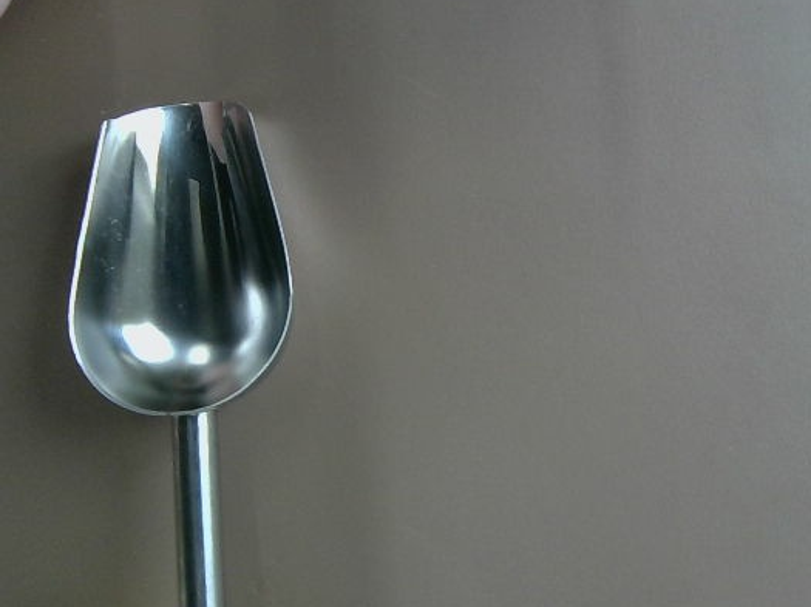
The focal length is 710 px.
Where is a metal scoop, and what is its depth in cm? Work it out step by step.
Location: (179, 301)
Edge pixels: (75, 350), (258, 376)
Size in pixels = √((258 - 75)² + (376 - 350)²) = 185 px
Actual size ≈ 8.0 cm
Distance from the camera = focal length × actual size / size in pixels = 710 × 8.0 / 185 = 30.7 cm
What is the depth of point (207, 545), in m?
0.306
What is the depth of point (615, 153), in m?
0.359
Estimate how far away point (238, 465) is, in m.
0.356
